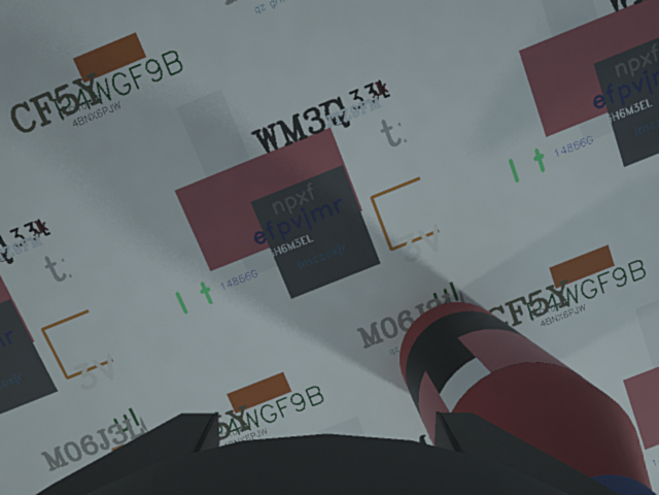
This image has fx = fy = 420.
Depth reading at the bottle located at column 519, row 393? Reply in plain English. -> 4.5 inches or so.
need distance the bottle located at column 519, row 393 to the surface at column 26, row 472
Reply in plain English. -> Looks like 8.9 inches.
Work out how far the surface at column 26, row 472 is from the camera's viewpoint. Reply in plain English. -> Depth: 7.9 inches.
